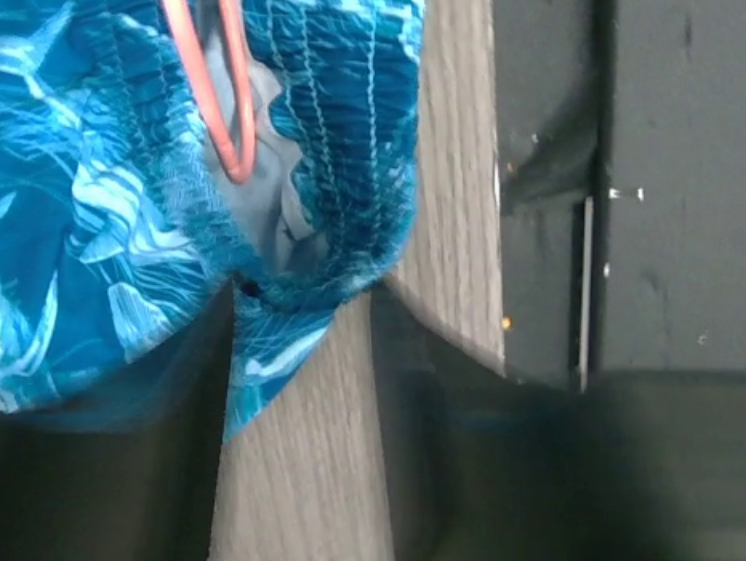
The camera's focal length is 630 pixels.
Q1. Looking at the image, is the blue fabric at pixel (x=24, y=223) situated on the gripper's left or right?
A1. Left.

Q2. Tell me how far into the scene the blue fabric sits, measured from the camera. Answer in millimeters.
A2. 181 mm.

